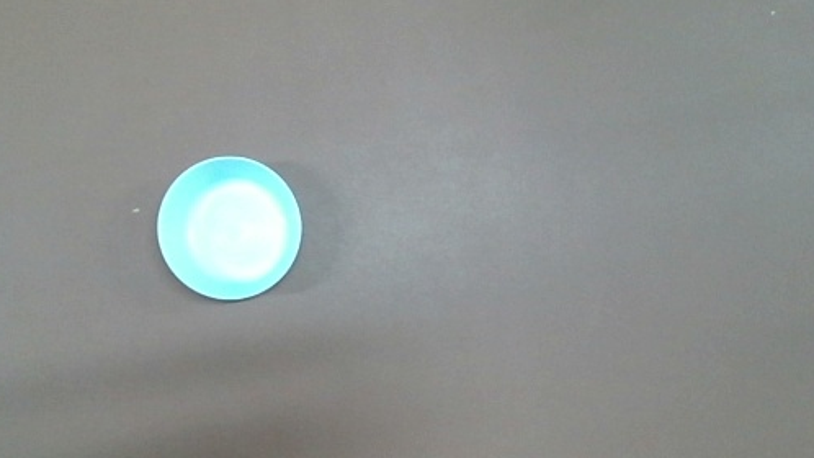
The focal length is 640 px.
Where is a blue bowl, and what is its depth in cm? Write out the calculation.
Pixel: (231, 215)
Endpoints: (157, 229), (301, 229)
Apparent size = 301 - 157 = 144 px
Real size: about 12.4 cm
Depth = focal length * real size / apparent size = 640 * 12.4 / 144 = 55.1 cm
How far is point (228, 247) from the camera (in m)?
0.571
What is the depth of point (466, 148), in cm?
57.7
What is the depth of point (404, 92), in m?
0.573
